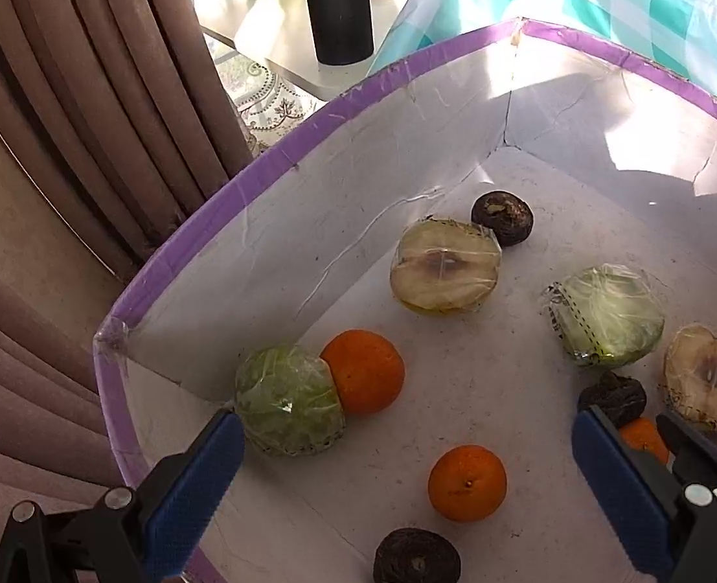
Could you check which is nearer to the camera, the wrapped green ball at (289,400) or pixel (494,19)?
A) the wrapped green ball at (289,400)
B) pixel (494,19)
A)
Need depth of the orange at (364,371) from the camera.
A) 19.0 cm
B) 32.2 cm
A)
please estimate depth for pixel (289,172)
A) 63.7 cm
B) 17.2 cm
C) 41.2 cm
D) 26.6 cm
B)
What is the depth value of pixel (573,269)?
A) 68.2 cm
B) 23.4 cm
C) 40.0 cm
B)
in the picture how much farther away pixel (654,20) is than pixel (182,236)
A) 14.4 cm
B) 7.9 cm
A)
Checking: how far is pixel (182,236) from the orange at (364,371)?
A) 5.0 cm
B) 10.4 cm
B)
